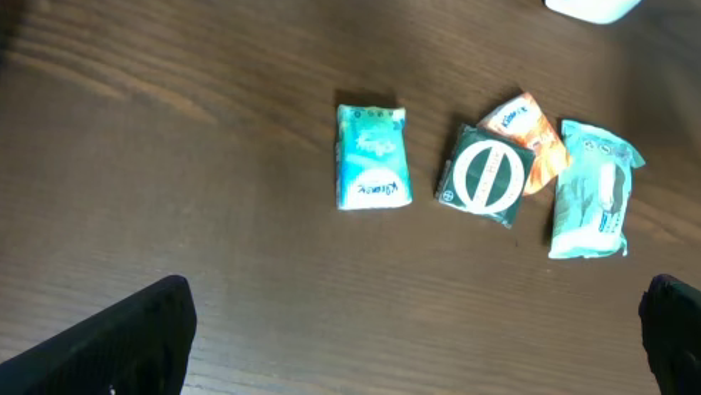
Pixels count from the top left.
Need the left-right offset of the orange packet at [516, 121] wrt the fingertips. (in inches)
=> right: 3.4 in
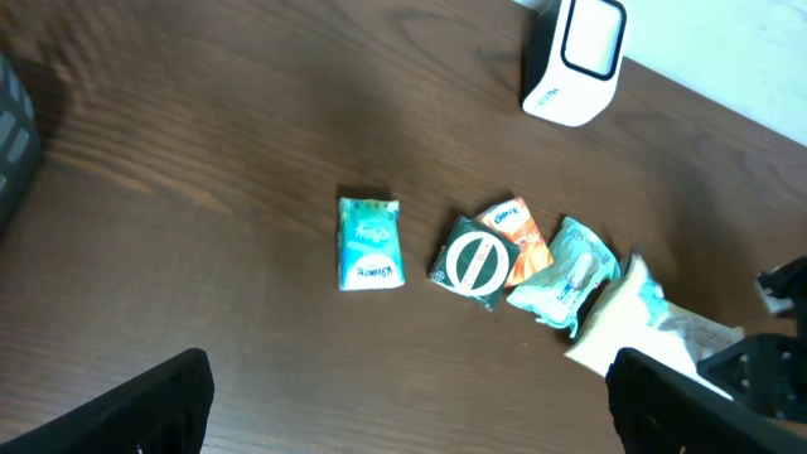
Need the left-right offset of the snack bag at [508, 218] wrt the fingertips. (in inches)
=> right: 3.8 in
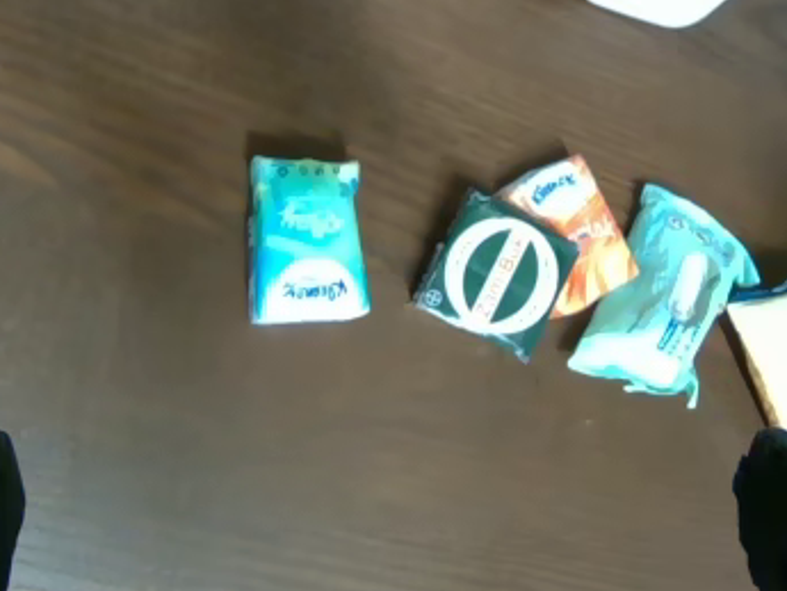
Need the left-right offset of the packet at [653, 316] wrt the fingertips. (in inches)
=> right: 5.7 in
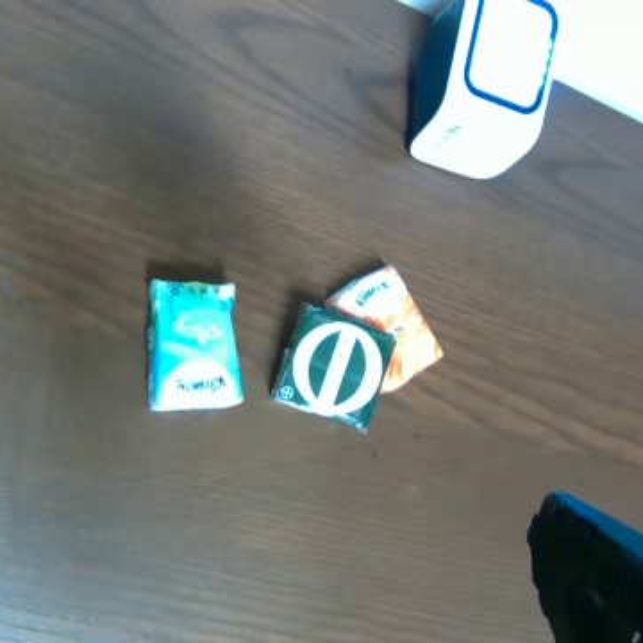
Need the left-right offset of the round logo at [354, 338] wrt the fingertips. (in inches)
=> right: 2.6 in
